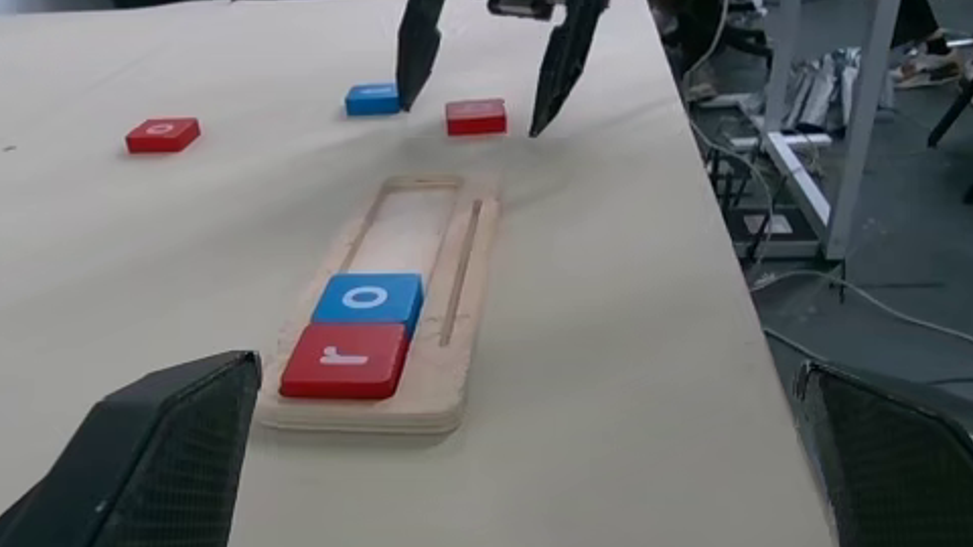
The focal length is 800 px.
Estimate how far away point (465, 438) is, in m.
0.200
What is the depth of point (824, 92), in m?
1.960
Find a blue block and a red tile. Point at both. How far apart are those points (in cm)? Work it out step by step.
Blue block: at (357, 298), depth ≈ 23.8 cm
Red tile: at (347, 361), depth ≈ 21.1 cm
Difference in the image plane ≈ 1.8 cm
Depth difference = 23.8 − 21.1 = 2.7 cm
Straight-line distance = √(difference in the image plane² + depth difference²) = √(1.8² + 2.7²) = 3.2 cm
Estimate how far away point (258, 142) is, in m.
0.399
